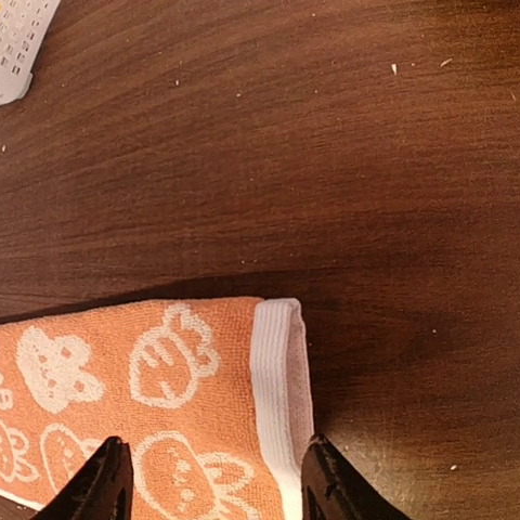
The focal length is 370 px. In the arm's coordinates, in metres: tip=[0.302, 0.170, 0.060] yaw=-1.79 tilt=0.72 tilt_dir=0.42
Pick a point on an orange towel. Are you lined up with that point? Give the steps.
Orange towel: pixel (199, 384)
Where the gripper would land, going straight down: (251, 428)
Offset right in the image: about -0.022 m
Offset up in the image: about 0.013 m
Image right, in the arm's axes = (cos(yaw), sin(yaw)) = (cos(-1.79), sin(-1.79)) = (-0.217, -0.976)
Image up, in the arm's axes = (-sin(yaw), cos(yaw)) = (0.976, -0.217)
Move = offset right * image right + offset up * image up = -0.022 * (-0.217, -0.976) + 0.013 * (0.976, -0.217) = (0.017, 0.019) m
Target = tip + move = (0.302, 0.170) + (0.017, 0.019) = (0.319, 0.189) m
Distance to move = sqrt(0.017^2 + 0.019^2) = 0.025 m
Lined up (within 0.02 m)? 0.025 >= 0.02, so no
